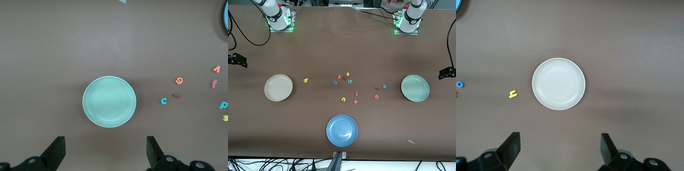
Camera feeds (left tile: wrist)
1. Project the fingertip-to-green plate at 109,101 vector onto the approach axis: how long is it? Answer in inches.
About 14.4 inches.
